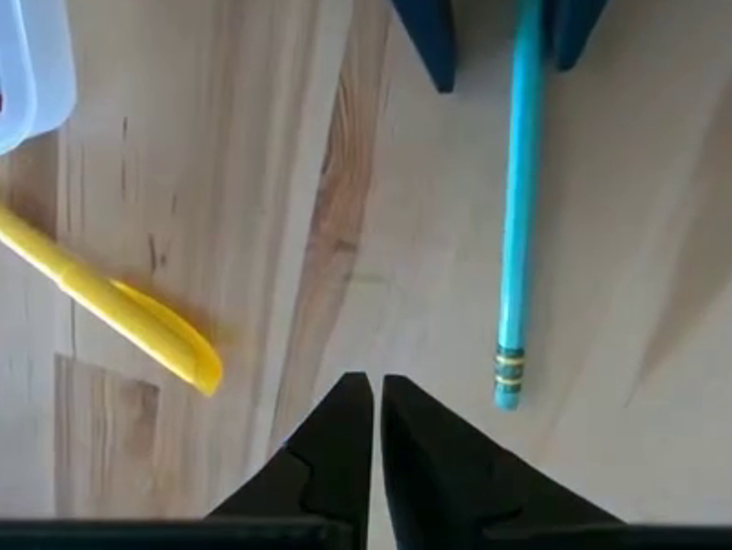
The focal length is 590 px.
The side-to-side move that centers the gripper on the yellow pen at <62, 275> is 10.2 cm to the left.
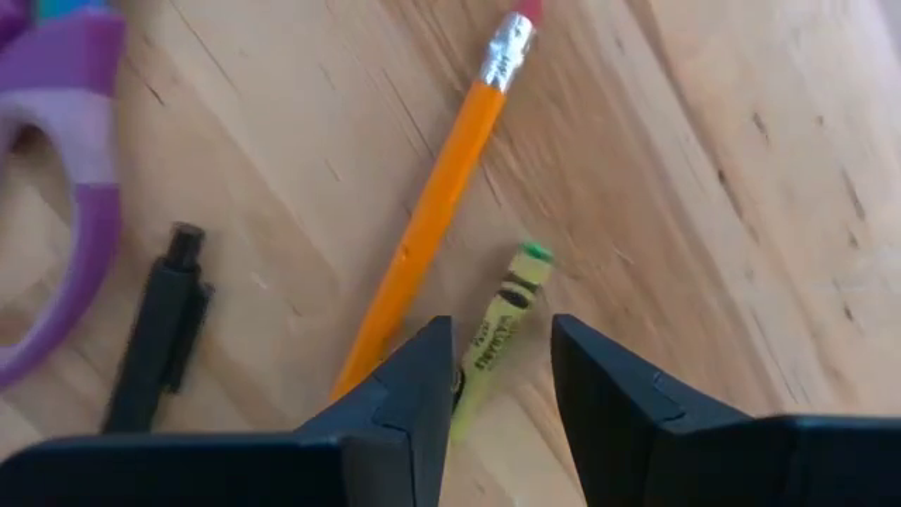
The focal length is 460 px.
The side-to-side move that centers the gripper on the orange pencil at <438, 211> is 1.5 cm to the left.
